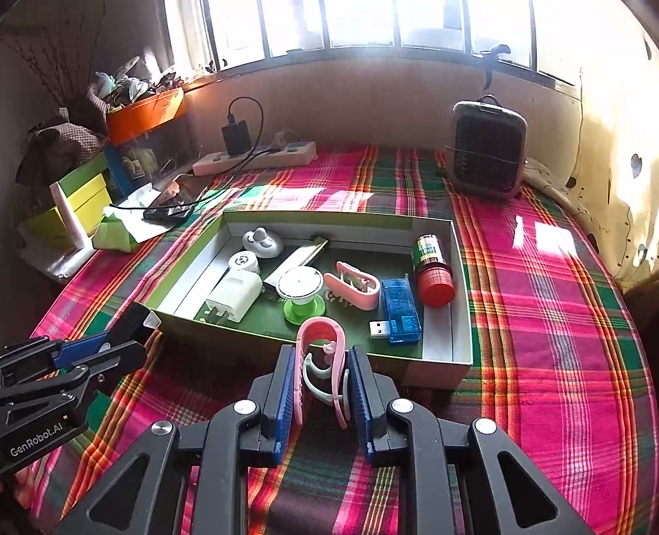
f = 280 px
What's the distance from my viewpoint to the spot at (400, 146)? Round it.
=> 53 cm
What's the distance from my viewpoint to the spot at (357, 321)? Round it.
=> 21 cm
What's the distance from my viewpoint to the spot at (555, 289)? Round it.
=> 21 cm
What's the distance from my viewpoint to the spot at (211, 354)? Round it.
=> 19 cm
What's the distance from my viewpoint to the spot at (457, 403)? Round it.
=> 15 cm
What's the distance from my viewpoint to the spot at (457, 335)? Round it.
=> 17 cm
